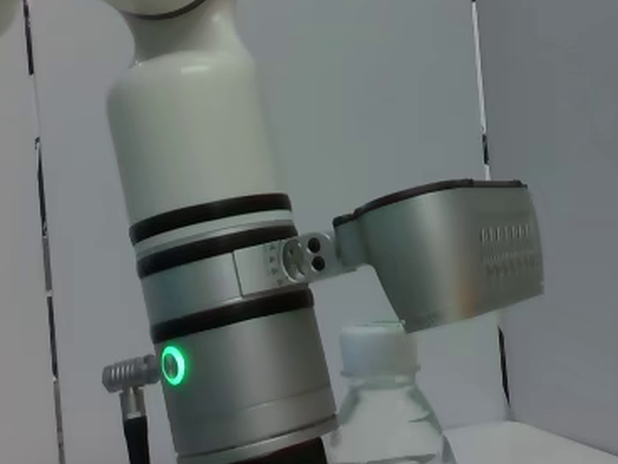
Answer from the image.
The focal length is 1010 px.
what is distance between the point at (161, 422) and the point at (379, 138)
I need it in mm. 317 mm
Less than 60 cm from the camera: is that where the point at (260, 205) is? yes
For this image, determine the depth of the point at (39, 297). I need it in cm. 84.9 cm
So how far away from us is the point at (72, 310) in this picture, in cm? 85.9 cm
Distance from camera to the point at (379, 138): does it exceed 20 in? yes
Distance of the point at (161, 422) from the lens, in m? 0.882 m
